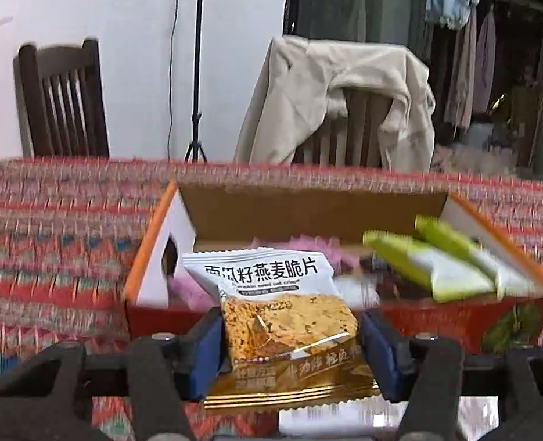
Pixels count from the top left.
- What's the distance from my viewpoint to the oat crisp packet at [283, 319]?
1: 0.036 metres
2: 0.142 metres
3: 0.071 metres
- 2
- Give me the depth of the surface at [175, 223].
1: 0.421 metres
2: 0.196 metres
3: 0.092 metres
4: 0.043 metres
- 1
- Need depth of the surface at [223, 104] from the camera.
1: 3.915 metres
2: 1.897 metres
- 2
- How long would a straight line from the oat crisp packet at [283, 319] to the surface at [56, 240] be?
1: 3.899 metres
2: 0.878 metres
3: 0.417 metres
4: 1.851 metres
- 3
- Say the depth of the surface at [342, 237].
1: 0.500 metres
2: 1.011 metres
3: 4.140 metres
4: 2.046 metres
- 1
- As seen in the photo, which lies farther from the camera: the surface at [473, 64] or the surface at [56, 240]?
1: the surface at [56, 240]
2: the surface at [473, 64]
- 2
- Where along the depth axis is the surface at [526, 144], counting from the camera?
1: 6.479 metres
2: 3.477 metres
- 2
